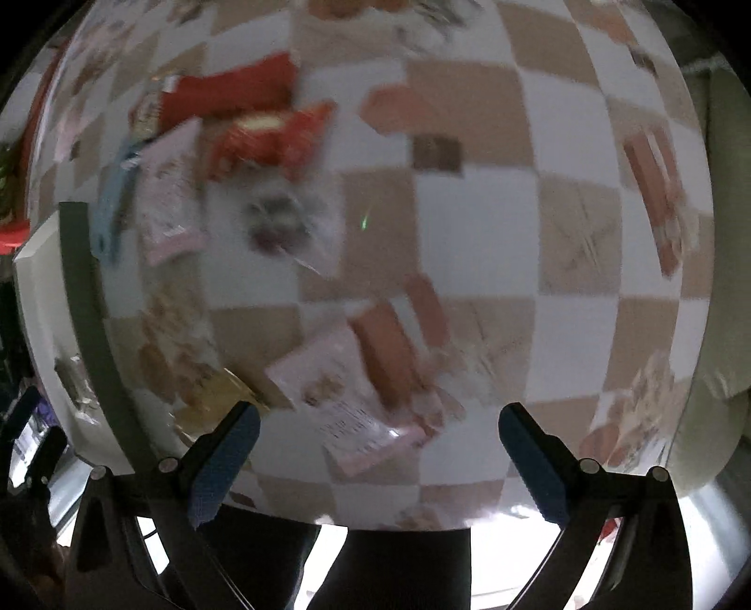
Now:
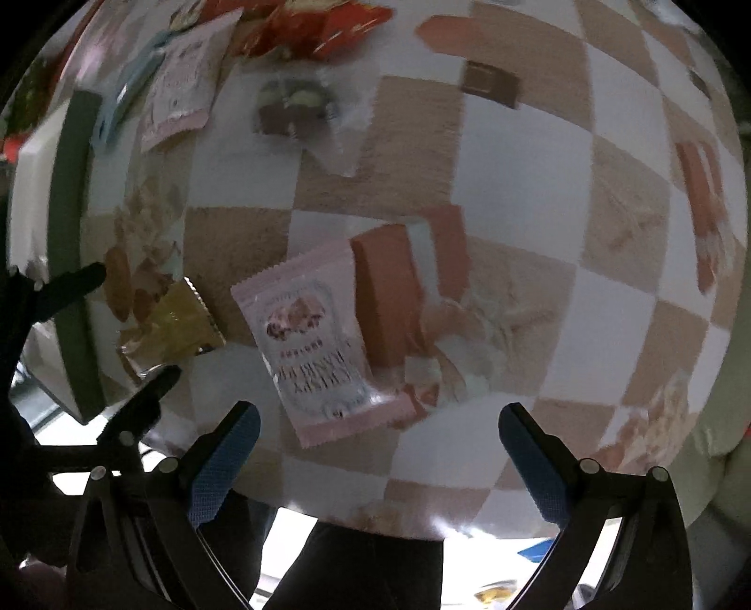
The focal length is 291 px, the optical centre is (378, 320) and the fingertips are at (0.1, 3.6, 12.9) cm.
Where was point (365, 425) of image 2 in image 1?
[391, 451]
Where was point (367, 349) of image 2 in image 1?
[381, 398]
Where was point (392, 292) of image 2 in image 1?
[390, 353]
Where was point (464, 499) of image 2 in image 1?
[485, 490]
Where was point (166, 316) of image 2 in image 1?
[214, 398]
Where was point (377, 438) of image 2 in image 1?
[403, 457]
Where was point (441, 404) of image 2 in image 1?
[447, 424]
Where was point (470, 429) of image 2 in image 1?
[475, 436]
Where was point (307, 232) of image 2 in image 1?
[315, 319]
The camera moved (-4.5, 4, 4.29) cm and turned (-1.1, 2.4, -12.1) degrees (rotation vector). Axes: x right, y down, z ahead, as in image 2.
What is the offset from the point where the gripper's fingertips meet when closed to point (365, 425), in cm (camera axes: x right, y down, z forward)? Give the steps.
In image 1: (391, 451)
Lens distortion: too large to triangulate
Depth by eye ≈ 13.5 cm
Right of the camera ≈ -0.6 cm
Down from the camera ≈ 5.1 cm
From the fingertips = (right, down, depth) − fingertips = (-0.6, 5.1, 13.5) − (0.1, 3.6, 12.9) = (-0.7, 1.5, 0.6) cm
Is that point where the fingertips would close? maybe
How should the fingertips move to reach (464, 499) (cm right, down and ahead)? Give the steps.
In image 1: (485, 490)
Lens distortion: too large to triangulate
Depth by eye ≈ 14.6 cm
Right of the camera ≈ 5.2 cm
Down from the camera ≈ 10.8 cm
From the fingertips = (right, down, depth) − fingertips = (5.2, 10.8, 14.6) − (0.1, 3.6, 12.9) = (5.1, 7.2, 1.7) cm
Is that point where the fingertips would close? no
